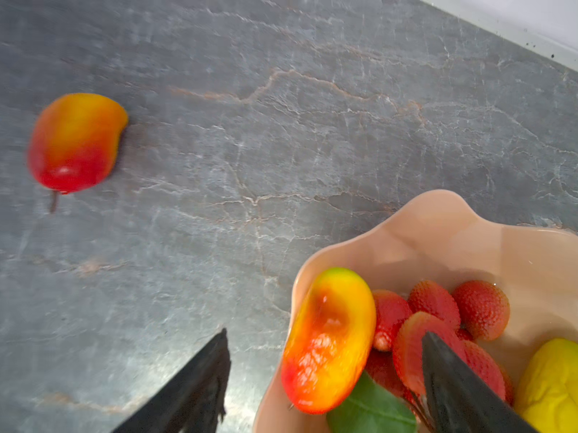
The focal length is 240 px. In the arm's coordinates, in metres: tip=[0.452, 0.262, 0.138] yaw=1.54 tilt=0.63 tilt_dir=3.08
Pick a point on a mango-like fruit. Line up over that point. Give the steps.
Mango-like fruit: at (332, 331)
Where the gripper would land: (319, 319)
Error right in the picture: about 0.007 m
Error up in the picture: about -0.006 m
Picture right, in the arm's axes = (cos(yaw), sin(yaw)) = (cos(1.54), sin(1.54)) = (0.031, 1.000)
Picture up, in the arm's axes = (-sin(yaw), cos(yaw)) = (-1.000, 0.031)
Move = error right * picture right + error up * picture up = 0.007 * (0.031, 1.000) + (-0.006) * (-1.000, 0.031) = (0.006, 0.007) m
Target = tip + move = (0.452, 0.262) + (0.006, 0.007) = (0.458, 0.269) m
Distance to move = sqrt(0.006^2 + 0.007^2) = 0.009 m
Lined up already (within 0.02 m)? 0.009 < 0.02, so yes
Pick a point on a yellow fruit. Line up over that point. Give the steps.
Yellow fruit: at (565, 400)
Where the gripper would land: (319, 319)
Error right in the picture: about 0.150 m
Error up in the picture: about -0.050 m
Picture right, in the arm's axes = (cos(yaw), sin(yaw)) = (cos(1.54), sin(1.54)) = (0.031, 1.000)
Picture up, in the arm's axes = (-sin(yaw), cos(yaw)) = (-1.000, 0.031)
Move = error right * picture right + error up * picture up = 0.150 * (0.031, 1.000) + (-0.050) * (-1.000, 0.031) = (0.055, 0.148) m
Target = tip + move = (0.452, 0.262) + (0.055, 0.148) = (0.507, 0.410) m
Distance to move = sqrt(0.055^2 + 0.148^2) = 0.158 m
Lined up already (within 0.02 m)? 0.158 >= 0.02, so no
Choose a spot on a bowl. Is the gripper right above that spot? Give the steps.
Bowl: at (435, 242)
Where the gripper would land: (319, 319)
Error right in the picture: about 0.090 m
Error up in the picture: about 0.040 m
Picture right, in the arm's axes = (cos(yaw), sin(yaw)) = (cos(1.54), sin(1.54)) = (0.031, 1.000)
Picture up, in the arm's axes = (-sin(yaw), cos(yaw)) = (-1.000, 0.031)
Move = error right * picture right + error up * picture up = 0.090 * (0.031, 1.000) + 0.040 * (-1.000, 0.031) = (-0.037, 0.091) m
Target = tip + move = (0.452, 0.262) + (-0.037, 0.091) = (0.415, 0.353) m
Distance to move = sqrt((-0.037)^2 + 0.091^2) = 0.098 m
Lined up (within 0.02 m)? 0.098 >= 0.02, so no
